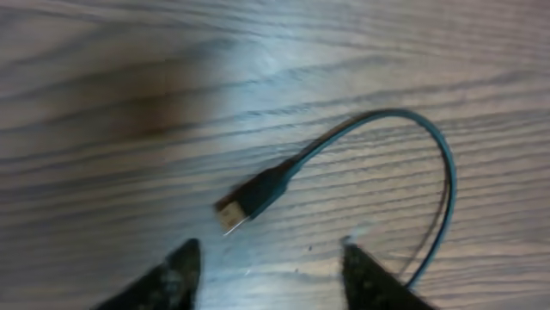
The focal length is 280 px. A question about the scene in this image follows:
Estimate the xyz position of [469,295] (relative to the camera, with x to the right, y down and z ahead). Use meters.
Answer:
(0.147, 0.106, 0.209)

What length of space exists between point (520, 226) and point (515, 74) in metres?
0.11

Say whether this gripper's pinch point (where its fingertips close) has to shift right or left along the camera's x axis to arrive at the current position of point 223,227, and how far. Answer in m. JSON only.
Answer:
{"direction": "left", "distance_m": 0.027}

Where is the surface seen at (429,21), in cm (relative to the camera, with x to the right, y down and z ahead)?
(8.4, -7.4, 15.2)

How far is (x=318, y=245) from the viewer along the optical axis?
0.545 ft

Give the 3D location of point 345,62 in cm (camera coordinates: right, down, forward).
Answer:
(3.6, -4.9, 14.6)

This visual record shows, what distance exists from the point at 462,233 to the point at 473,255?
0.076ft

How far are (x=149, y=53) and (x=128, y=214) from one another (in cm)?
7.7

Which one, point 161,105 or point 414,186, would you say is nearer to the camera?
point 161,105

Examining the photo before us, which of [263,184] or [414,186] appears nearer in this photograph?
[263,184]

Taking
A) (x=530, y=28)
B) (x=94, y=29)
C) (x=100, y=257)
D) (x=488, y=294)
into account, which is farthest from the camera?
(x=488, y=294)

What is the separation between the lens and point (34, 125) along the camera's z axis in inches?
4.65

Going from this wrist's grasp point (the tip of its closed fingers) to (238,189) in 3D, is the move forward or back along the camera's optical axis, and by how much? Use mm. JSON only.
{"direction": "forward", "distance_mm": 51}

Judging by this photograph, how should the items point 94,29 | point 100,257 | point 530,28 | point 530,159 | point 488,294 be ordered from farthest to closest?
point 488,294 → point 530,159 → point 530,28 → point 100,257 → point 94,29

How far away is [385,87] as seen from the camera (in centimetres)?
15.4

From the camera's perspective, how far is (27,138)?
11.8 centimetres

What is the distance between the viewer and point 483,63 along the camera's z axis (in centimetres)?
16.7

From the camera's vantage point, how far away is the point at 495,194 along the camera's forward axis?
0.632 ft

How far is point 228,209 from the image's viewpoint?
148 millimetres

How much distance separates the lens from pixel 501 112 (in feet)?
0.58

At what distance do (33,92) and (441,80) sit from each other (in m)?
0.20

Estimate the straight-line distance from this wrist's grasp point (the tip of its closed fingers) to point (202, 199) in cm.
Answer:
6.1

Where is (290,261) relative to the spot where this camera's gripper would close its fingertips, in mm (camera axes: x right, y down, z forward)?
(9, 28, 69)

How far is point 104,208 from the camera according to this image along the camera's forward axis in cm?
13.2

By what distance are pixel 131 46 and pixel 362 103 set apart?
11.7 centimetres

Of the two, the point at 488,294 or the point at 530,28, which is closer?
the point at 530,28
